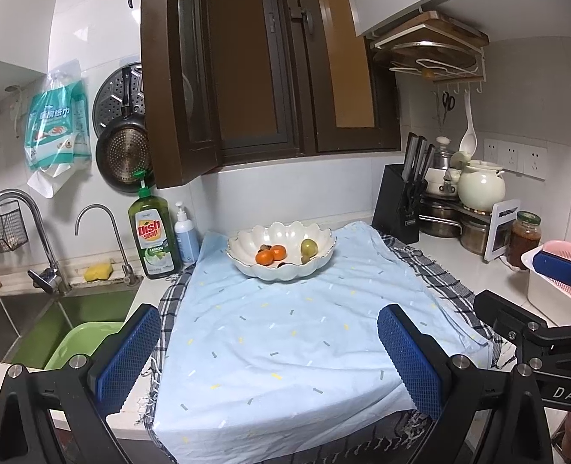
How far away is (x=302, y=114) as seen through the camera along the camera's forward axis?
2.642ft

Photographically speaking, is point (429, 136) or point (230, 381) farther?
point (429, 136)

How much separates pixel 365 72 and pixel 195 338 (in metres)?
0.99

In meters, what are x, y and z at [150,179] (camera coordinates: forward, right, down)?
(0.678, -0.387, -0.152)

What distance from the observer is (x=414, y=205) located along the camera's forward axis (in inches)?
28.41

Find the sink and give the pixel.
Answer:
(36, 321)

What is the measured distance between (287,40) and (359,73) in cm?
28.2

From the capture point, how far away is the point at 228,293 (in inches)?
23.00

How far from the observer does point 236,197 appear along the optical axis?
2.548 ft

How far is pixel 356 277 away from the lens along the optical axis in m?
0.61

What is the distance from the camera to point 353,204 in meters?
0.89

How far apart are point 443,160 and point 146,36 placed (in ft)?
2.90

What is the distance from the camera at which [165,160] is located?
0.43m

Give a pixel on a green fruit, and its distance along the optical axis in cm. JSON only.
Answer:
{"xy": [308, 248], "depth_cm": 70.0}

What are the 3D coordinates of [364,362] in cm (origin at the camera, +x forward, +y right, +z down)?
(36.2, 12.5, 20.1)

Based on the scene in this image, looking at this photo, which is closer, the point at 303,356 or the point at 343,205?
the point at 303,356

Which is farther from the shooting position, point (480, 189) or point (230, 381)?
point (480, 189)

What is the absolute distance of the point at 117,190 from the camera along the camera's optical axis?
2.199ft

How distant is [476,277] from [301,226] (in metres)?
0.53

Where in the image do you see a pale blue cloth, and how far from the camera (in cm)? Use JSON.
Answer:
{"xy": [294, 333], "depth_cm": 45.1}

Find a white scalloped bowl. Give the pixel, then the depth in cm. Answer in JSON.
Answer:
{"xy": [282, 272], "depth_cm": 57.3}

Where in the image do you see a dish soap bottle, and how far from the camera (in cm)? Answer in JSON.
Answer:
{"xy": [153, 235], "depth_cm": 63.1}
